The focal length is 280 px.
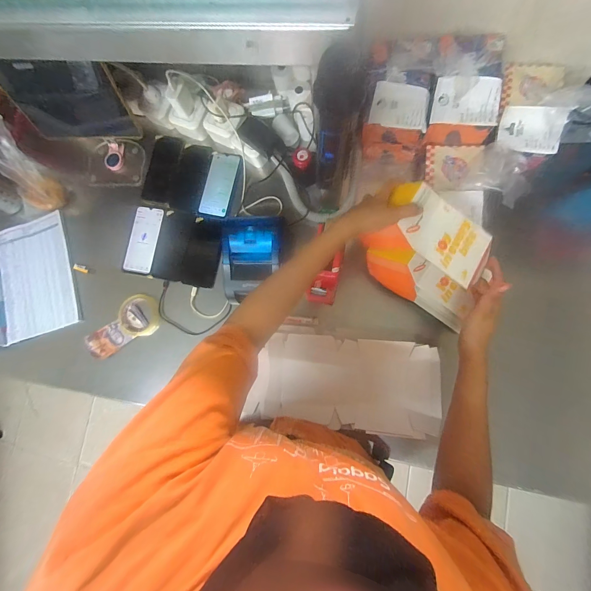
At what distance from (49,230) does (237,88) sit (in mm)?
581

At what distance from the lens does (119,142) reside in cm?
71.2

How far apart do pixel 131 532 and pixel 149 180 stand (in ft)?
2.448

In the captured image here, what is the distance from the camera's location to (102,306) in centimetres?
73.0

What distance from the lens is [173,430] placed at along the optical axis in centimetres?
24.9

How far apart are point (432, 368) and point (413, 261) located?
22.2 centimetres

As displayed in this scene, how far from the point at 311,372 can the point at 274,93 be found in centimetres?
63.1

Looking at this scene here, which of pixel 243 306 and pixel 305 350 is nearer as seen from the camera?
pixel 243 306

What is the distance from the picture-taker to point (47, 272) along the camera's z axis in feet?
2.304

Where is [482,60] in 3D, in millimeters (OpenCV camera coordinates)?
(304, -381, 460)

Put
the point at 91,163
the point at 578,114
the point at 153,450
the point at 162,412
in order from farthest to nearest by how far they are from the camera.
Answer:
the point at 91,163 > the point at 578,114 > the point at 162,412 > the point at 153,450

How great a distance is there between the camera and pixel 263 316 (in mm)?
387

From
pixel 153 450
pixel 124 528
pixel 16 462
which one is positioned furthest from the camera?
pixel 16 462

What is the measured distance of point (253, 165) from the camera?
0.675 meters

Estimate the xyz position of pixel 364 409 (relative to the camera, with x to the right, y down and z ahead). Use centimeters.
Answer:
(13.2, 21.8, 54.5)

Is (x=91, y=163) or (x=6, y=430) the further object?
(x=6, y=430)

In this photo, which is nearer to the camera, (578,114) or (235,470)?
(235,470)

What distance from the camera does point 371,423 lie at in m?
0.538

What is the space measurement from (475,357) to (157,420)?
437 mm

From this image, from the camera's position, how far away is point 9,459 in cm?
141.7

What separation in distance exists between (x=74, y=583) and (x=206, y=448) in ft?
0.352

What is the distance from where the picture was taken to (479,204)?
53.4 centimetres

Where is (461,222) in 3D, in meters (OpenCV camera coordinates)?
(0.271, -0.118, 0.463)
